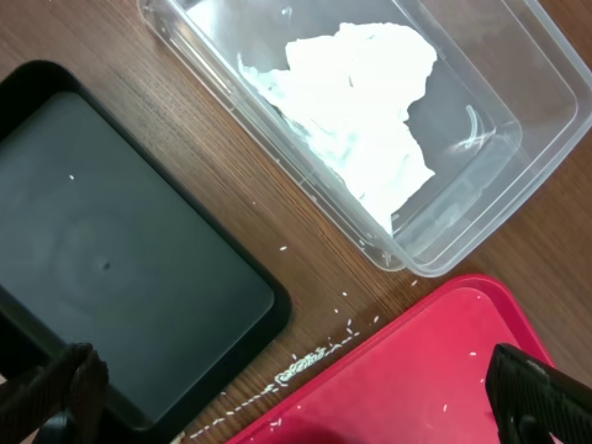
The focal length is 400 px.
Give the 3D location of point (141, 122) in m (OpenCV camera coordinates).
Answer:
(-0.127, -0.081, 0.327)

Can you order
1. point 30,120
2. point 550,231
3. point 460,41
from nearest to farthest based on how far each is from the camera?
point 30,120 < point 460,41 < point 550,231

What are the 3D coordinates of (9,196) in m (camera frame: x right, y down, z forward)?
(-0.226, -0.020, 0.313)

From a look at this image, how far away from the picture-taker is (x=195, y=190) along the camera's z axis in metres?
0.34

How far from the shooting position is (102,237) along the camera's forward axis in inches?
12.73

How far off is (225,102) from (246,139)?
3.5cm

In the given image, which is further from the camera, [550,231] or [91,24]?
[550,231]

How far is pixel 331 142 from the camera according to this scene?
0.33 m

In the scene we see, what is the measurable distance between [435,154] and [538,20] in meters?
0.13

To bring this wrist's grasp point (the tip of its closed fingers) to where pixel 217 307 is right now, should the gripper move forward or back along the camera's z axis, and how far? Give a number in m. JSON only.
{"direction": "forward", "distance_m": 0.242}

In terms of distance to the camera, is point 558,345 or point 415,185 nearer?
point 415,185

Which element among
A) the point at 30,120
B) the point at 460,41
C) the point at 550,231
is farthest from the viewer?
the point at 550,231

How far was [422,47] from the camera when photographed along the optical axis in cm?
33.7

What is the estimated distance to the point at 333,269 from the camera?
1.158 ft

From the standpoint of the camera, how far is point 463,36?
1.132 feet

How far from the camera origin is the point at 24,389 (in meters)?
0.07

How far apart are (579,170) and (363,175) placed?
0.23 metres

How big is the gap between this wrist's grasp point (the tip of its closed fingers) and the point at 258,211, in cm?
25.3

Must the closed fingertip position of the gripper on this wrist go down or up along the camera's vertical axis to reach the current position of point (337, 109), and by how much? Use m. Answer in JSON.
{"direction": "up", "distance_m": 0.127}

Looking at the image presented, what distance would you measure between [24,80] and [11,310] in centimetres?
17.8

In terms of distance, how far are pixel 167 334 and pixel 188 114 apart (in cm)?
18.4

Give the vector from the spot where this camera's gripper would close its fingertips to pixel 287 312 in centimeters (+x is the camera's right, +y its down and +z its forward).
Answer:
(-0.6, 4.4, 25.0)

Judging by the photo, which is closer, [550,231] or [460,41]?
[460,41]

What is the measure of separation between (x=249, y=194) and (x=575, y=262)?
1.060 feet

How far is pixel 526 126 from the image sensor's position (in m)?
0.36

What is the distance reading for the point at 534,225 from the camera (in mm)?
381

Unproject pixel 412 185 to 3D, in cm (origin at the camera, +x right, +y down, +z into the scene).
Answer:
(10.2, -3.2, 34.9)
